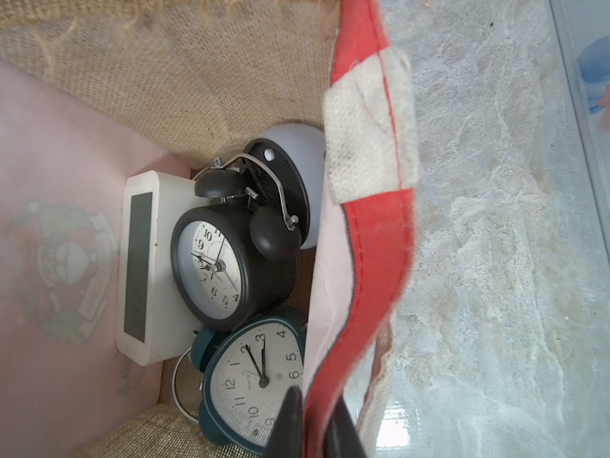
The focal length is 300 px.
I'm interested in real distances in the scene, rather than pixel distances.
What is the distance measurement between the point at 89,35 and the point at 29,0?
0.064 feet

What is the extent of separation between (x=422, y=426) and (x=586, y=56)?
0.436 meters

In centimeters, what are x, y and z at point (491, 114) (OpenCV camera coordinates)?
(21.7, -12.4, 33.2)

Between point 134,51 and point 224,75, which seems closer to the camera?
point 134,51

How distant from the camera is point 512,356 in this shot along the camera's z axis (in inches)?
11.46

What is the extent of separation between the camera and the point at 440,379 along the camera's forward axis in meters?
0.295

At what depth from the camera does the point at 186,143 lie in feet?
0.889

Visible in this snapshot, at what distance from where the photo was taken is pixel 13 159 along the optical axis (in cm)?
19.2

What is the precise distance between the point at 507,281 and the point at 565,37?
0.994 feet

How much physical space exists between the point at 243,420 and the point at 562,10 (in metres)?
0.553

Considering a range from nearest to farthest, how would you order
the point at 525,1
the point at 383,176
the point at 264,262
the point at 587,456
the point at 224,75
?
the point at 383,176, the point at 224,75, the point at 264,262, the point at 587,456, the point at 525,1

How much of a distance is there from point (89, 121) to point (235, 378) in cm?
20.4

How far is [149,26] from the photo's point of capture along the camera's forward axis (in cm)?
13.2

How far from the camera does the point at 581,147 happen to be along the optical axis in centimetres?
31.9

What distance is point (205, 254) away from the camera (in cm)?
22.9

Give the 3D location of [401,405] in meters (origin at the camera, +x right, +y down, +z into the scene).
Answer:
(0.099, 0.169, 0.295)

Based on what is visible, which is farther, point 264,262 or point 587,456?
point 587,456

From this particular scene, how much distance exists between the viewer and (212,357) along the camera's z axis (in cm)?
21.9

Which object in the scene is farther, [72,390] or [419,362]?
[419,362]

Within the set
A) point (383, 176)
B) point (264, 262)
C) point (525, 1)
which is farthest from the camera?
point (525, 1)

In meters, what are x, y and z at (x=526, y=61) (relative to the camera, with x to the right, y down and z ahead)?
(0.263, -0.184, 0.338)

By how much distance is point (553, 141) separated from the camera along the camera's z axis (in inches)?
12.59

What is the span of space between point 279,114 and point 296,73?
0.176 feet
